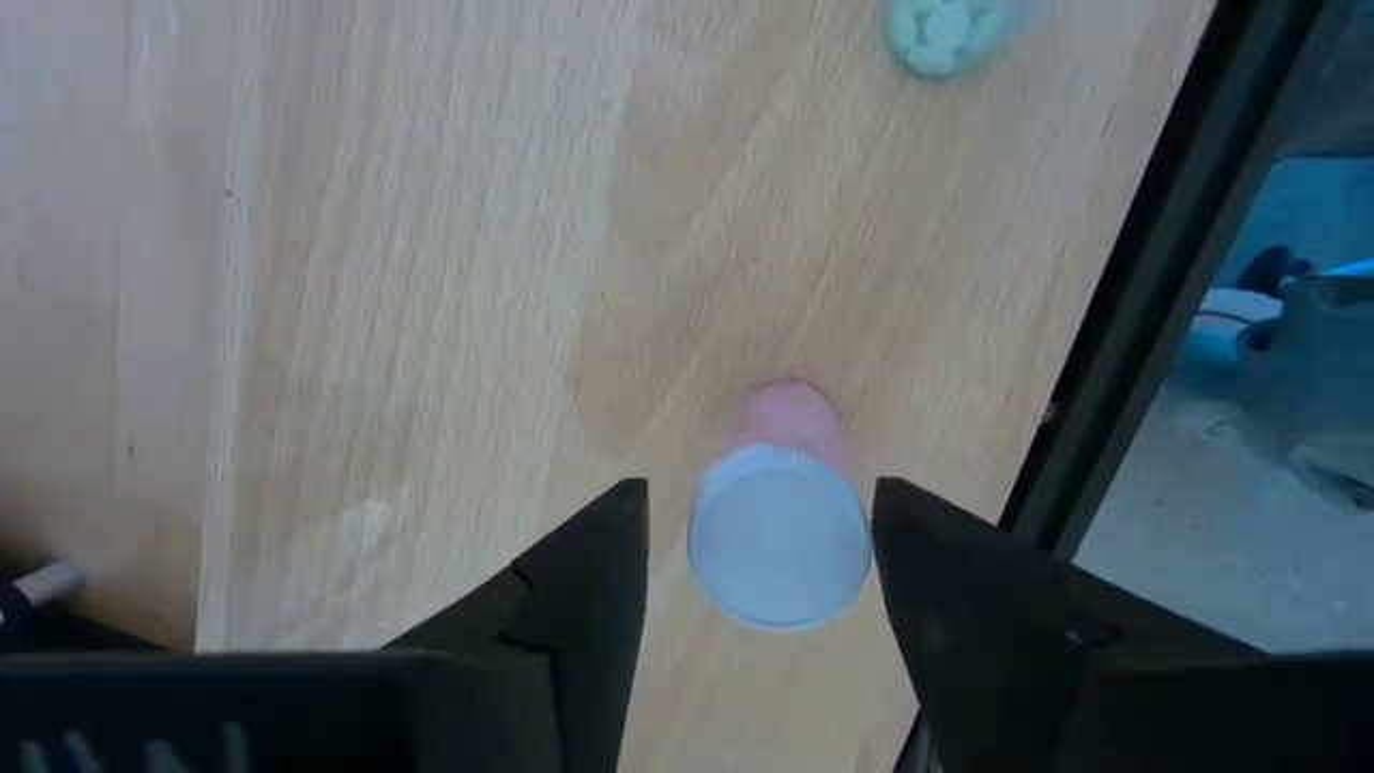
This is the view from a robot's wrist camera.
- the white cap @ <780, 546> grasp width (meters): 0.026
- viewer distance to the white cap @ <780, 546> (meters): 0.099
